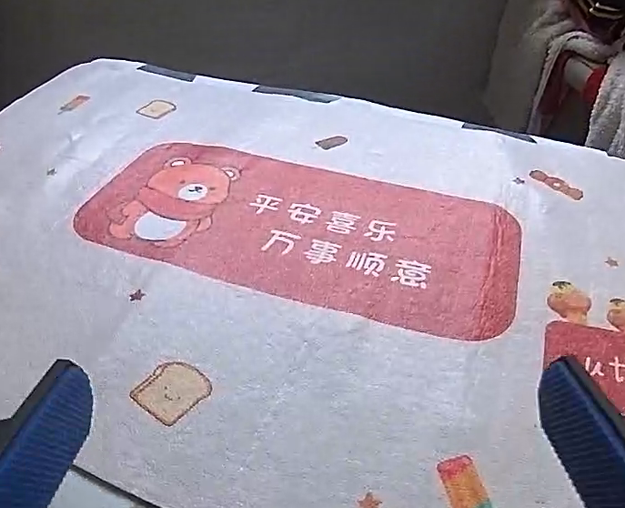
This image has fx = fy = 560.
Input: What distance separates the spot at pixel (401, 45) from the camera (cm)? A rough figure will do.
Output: 129cm.
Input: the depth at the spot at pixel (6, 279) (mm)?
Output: 401mm.
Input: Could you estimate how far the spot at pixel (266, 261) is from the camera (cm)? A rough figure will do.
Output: 43cm.
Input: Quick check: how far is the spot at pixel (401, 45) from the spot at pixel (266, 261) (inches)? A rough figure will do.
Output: 41in.
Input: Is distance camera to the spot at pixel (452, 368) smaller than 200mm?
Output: Nope.
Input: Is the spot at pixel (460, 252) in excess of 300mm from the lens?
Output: Yep.
